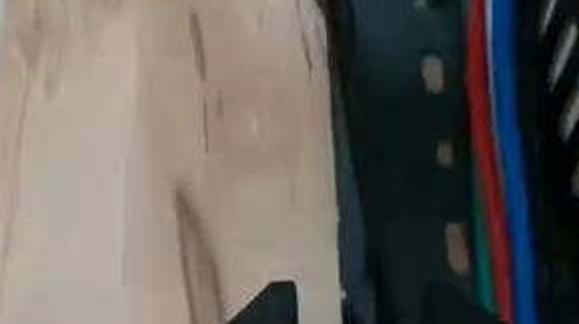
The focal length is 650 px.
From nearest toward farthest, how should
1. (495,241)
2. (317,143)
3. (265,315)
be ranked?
(265,315)
(495,241)
(317,143)

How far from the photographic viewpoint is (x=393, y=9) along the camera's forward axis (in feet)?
0.697

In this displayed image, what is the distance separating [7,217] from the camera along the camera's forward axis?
21.2 cm

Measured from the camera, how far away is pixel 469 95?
18.8 centimetres

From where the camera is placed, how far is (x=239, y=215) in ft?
0.644

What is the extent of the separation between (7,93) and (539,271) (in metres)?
0.191

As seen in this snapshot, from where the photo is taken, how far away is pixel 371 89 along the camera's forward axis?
19.8 centimetres

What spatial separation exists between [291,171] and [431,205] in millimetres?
46

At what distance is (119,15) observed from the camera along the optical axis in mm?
251

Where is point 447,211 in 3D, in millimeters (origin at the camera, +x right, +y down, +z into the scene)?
(43, 14, 175)

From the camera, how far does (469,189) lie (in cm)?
17.8

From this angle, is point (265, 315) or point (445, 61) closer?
point (265, 315)

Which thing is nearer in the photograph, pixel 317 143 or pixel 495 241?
pixel 495 241

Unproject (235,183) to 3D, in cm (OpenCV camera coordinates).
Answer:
(-1.7, 0.7, 20.3)

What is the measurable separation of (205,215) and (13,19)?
12.5cm

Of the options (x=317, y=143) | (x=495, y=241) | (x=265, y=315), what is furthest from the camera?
(x=317, y=143)

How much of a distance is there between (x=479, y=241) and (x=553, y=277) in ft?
0.068

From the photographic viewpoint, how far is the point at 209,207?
0.656 feet

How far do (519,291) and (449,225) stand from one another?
2.6 centimetres

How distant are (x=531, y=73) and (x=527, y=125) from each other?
0.052 ft

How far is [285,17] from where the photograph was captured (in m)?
0.236

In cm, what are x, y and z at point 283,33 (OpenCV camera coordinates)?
(-0.2, -4.5, 23.2)
